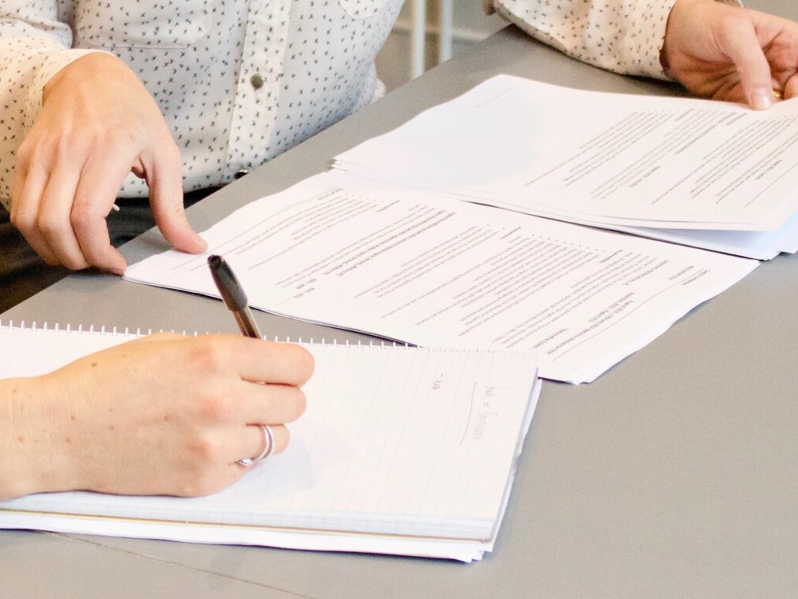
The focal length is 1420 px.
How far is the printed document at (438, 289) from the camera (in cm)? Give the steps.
Edge pixels: (126, 277), (755, 261)
Real span ≈ 37.1 cm
Span in the image = √((755 - 126)² + (277 - 261)²) = 629 px
Depth = focal length · real span / span in the image = 1420 · 37.1 / 629 = 83.8 cm
